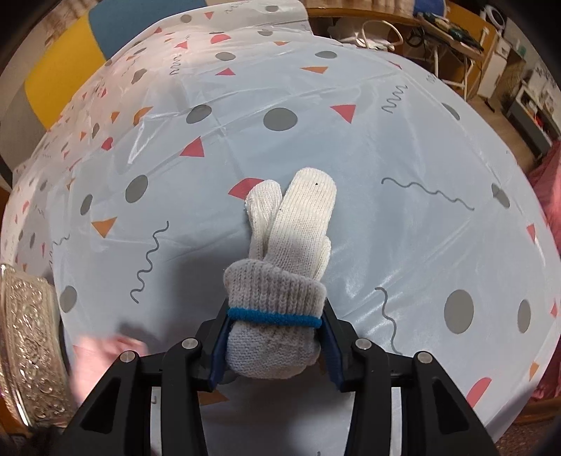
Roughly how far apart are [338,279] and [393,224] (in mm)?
55

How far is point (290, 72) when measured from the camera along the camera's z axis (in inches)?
7.86

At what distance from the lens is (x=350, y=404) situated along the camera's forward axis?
10.0cm

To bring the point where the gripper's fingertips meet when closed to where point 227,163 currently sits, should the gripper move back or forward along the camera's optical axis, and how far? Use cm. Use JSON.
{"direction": "forward", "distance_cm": 3.5}

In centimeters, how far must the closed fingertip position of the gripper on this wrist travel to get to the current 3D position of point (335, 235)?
5.7

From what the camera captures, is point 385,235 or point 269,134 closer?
point 385,235

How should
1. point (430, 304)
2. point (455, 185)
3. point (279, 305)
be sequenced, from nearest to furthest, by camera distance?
point (279, 305) → point (430, 304) → point (455, 185)

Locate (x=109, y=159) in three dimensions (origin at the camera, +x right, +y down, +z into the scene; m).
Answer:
(-0.209, -0.108, 0.196)

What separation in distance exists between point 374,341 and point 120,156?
0.30 metres

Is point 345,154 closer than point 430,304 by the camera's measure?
No

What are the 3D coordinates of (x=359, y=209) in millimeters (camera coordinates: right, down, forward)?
(57, -24, 137)

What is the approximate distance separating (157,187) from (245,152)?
0.281 feet

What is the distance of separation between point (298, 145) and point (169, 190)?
0.377ft

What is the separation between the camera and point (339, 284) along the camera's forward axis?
125mm

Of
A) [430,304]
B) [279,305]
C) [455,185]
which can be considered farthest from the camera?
[455,185]

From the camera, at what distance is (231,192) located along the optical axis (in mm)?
155

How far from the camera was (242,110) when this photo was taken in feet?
0.60

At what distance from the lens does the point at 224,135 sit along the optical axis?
0.576ft

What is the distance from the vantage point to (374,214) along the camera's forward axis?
0.442 feet

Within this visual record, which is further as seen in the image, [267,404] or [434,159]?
[434,159]

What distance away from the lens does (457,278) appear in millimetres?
112

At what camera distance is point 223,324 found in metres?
0.09

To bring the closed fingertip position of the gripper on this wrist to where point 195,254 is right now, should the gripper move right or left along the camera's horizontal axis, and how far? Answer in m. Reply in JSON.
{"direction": "left", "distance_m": 0.058}

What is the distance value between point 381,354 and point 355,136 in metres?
0.16

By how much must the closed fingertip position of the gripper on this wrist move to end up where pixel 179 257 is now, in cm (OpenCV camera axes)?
(-7.1, -2.7, 1.6)

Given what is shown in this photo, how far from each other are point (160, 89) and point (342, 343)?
313 millimetres

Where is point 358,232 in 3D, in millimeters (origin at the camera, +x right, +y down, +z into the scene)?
(54, -8, 133)
